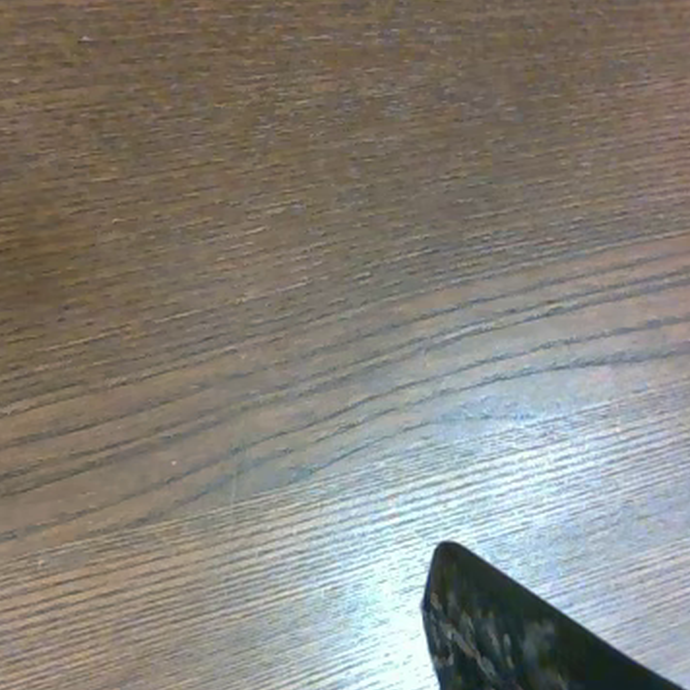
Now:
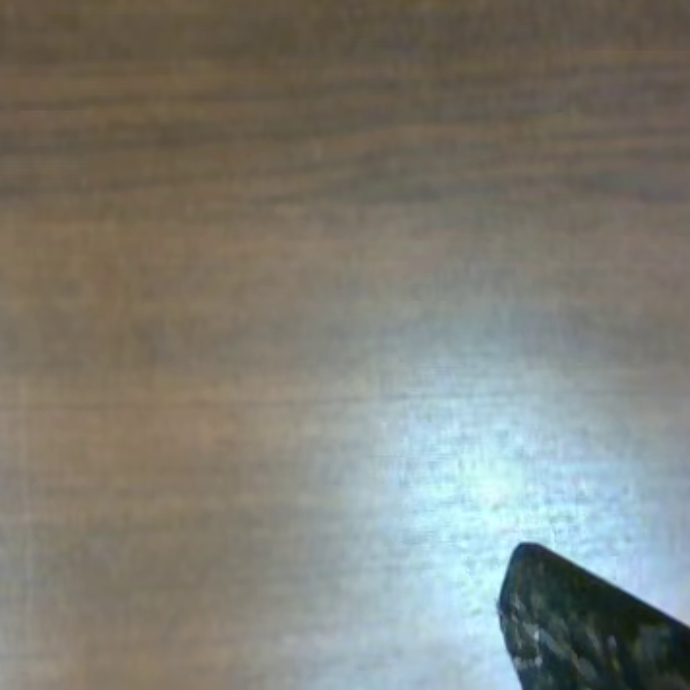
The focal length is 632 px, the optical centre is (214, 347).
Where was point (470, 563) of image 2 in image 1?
out of view
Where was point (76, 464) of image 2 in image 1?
out of view
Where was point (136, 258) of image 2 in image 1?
out of view
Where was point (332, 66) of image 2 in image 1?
[167, 374]
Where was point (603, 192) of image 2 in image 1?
[477, 420]
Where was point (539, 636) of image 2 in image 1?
on the gripper
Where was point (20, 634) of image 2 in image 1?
out of view
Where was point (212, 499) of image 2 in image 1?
out of view
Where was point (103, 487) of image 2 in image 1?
out of view
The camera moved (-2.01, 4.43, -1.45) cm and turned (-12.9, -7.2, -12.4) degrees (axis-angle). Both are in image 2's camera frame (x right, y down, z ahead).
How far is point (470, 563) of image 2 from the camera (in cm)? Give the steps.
In image 1: out of view, so can't triangulate
Estimated depth ≈ 22.8 cm
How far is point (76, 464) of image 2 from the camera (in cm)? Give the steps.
In image 1: out of view, so can't triangulate
Estimated depth ≈ 19.5 cm
